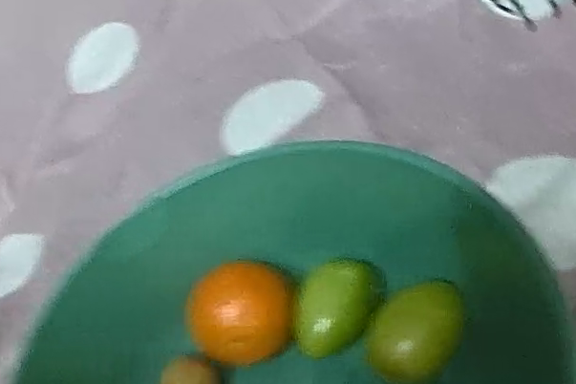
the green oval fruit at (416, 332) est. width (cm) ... 4.4
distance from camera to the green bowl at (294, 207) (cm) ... 24.5
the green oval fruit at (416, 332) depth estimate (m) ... 0.218
